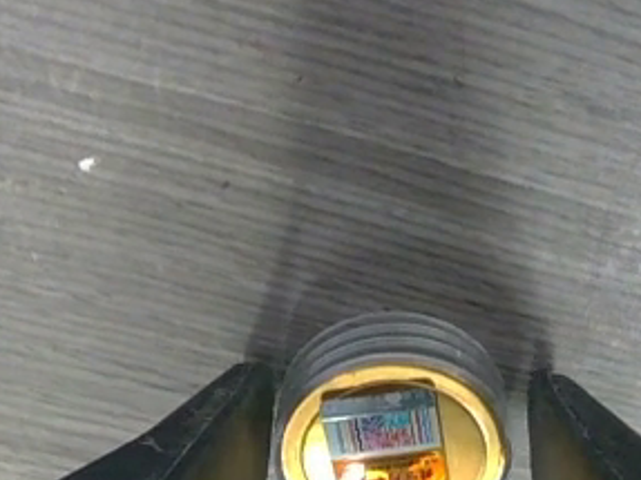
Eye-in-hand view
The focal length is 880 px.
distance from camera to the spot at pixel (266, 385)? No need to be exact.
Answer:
6 in
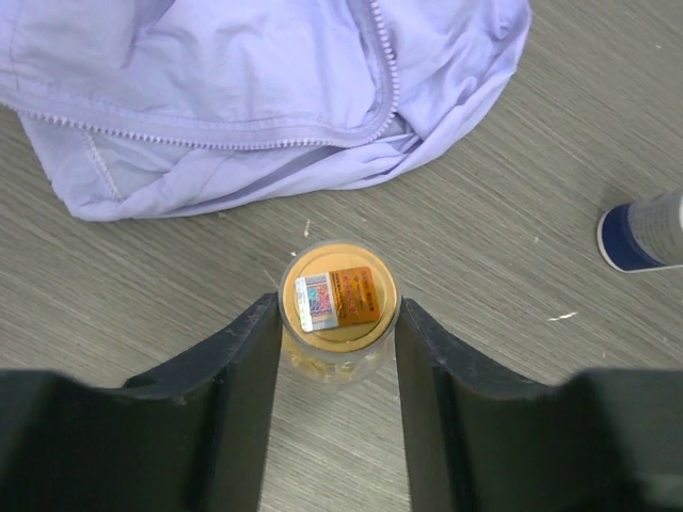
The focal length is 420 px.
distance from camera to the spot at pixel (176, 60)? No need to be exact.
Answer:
8 in
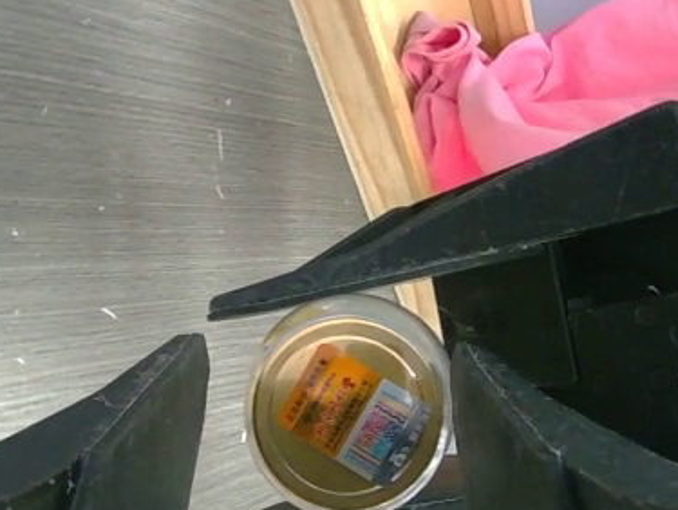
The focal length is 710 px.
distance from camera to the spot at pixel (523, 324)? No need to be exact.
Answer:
8 in
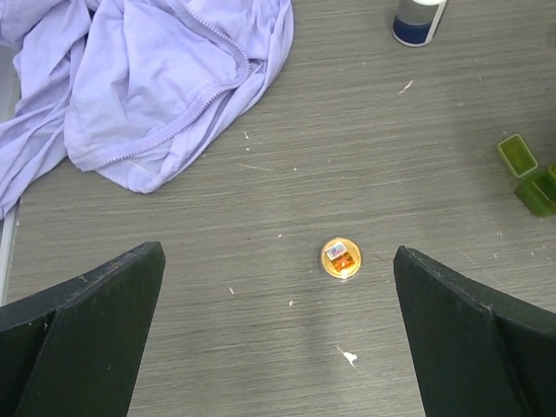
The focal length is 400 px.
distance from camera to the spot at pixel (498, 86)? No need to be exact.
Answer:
17 in
